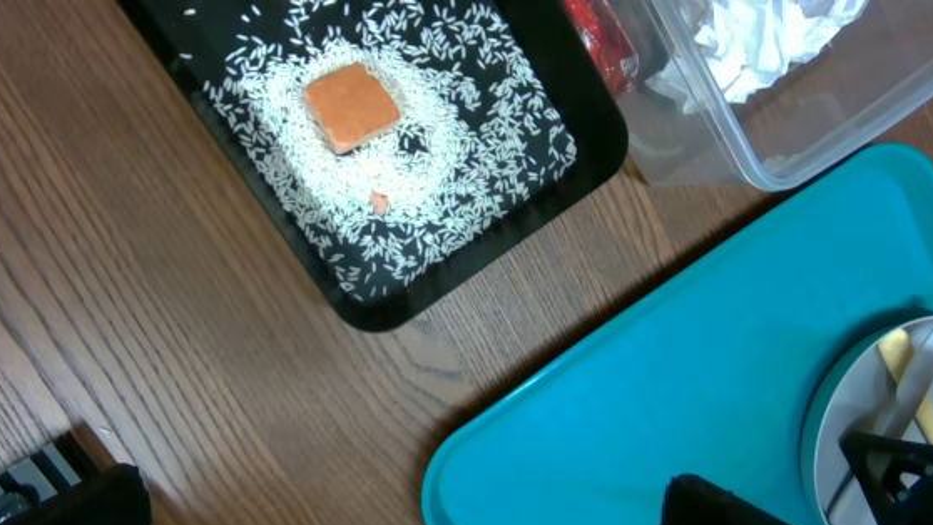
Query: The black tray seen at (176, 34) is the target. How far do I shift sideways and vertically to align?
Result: The offset is 4.8 in left and 2.9 in up.
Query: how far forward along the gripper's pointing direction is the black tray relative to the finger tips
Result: 9.7 in.
